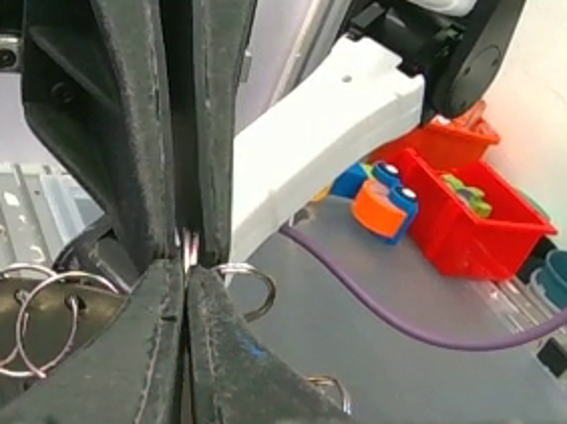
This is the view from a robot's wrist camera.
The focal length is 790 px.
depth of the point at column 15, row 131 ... 0.685 m.
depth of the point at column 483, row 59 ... 0.522 m.
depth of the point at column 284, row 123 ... 0.482 m.
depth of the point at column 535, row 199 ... 2.638 m.
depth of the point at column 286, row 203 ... 0.485 m.
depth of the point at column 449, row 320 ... 0.798 m.
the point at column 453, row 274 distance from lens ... 0.871 m.
